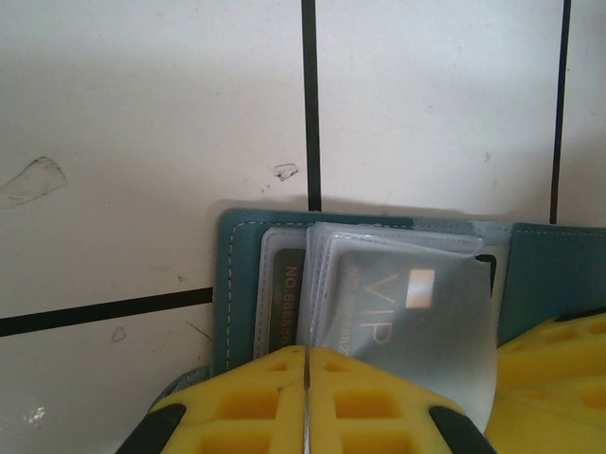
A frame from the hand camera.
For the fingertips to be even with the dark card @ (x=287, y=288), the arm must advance 1.2cm.
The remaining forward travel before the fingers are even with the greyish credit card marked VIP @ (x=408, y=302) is 1.2cm.
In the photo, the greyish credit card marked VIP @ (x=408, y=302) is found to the right of the gripper.
